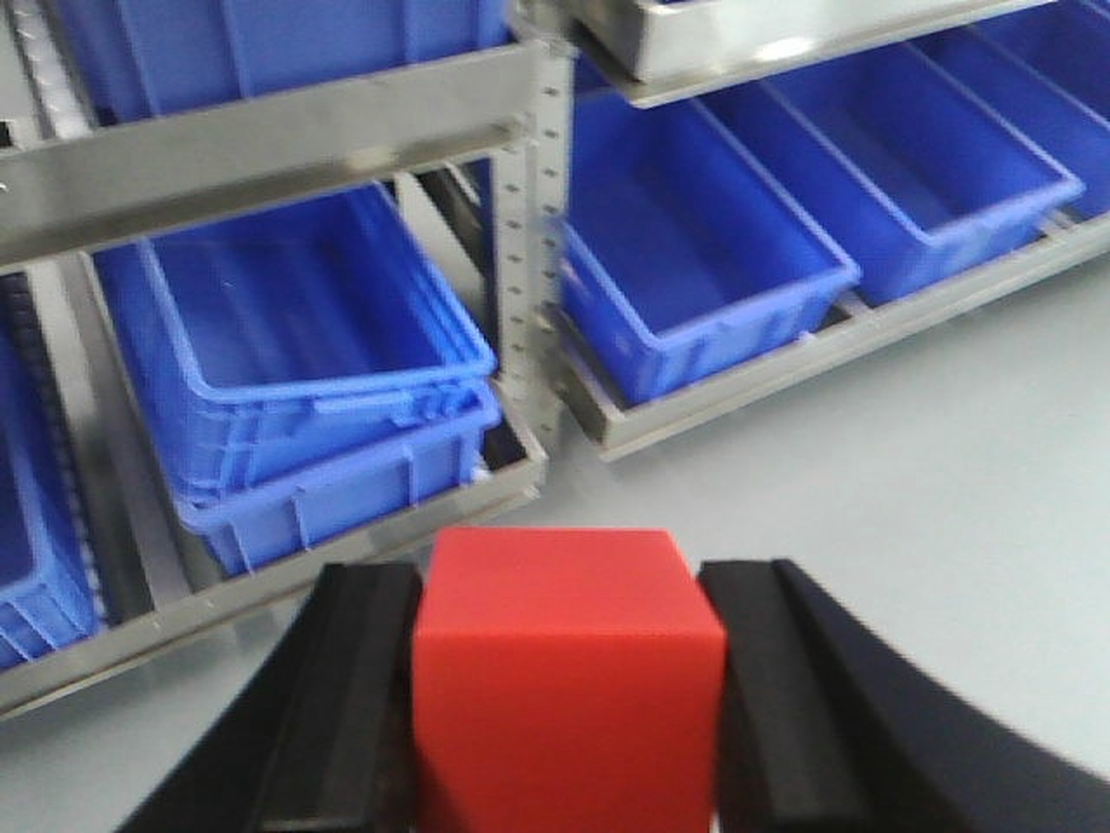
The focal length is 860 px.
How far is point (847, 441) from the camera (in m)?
1.443
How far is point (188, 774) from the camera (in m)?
0.080
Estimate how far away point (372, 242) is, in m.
1.144
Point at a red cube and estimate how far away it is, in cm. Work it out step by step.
Pixel: (568, 646)
Endpoints: (413, 681), (722, 681)
Size in the image = 722 - 413 = 309 px
Physical size ~ 3.5 cm
Distance from the camera = focal length * physical size / size in the image = 860 * 3.5 / 309 = 9.7 cm
